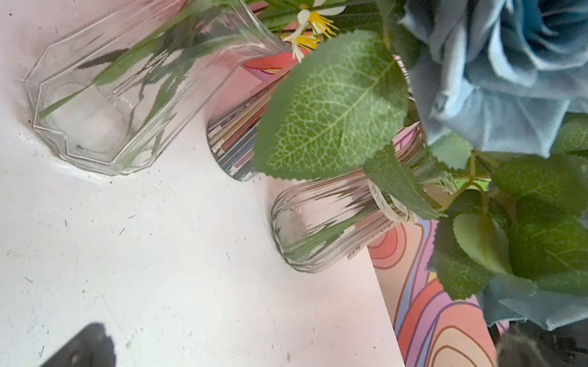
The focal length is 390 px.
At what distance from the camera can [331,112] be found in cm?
11.1

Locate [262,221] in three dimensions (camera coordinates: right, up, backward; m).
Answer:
(-0.037, -0.039, -0.477)

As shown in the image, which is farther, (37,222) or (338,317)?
(338,317)

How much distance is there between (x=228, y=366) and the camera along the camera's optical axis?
35.2 cm

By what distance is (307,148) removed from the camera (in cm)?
11.6

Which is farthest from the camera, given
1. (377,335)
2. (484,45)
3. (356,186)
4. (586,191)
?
(377,335)

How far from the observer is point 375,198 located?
0.42 meters

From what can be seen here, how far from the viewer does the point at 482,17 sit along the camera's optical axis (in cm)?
8.8

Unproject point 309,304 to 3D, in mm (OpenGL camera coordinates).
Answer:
(19, -132, -492)

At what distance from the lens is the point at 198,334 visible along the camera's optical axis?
33.8 cm

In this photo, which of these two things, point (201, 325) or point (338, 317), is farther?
point (338, 317)

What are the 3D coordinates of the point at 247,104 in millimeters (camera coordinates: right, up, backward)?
(-52, 86, -431)

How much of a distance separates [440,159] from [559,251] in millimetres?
57

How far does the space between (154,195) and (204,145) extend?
0.10m

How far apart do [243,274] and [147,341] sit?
130 millimetres

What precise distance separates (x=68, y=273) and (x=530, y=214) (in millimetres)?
268

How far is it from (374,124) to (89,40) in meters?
0.22

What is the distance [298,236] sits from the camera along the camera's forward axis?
46.7 cm

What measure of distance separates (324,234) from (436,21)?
1.209ft

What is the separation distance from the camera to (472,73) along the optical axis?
0.10 m

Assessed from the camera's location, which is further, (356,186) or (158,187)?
(356,186)

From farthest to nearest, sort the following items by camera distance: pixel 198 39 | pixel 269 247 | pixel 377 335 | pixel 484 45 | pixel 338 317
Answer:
pixel 377 335 > pixel 338 317 > pixel 269 247 > pixel 198 39 > pixel 484 45

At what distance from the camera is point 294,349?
0.43 m
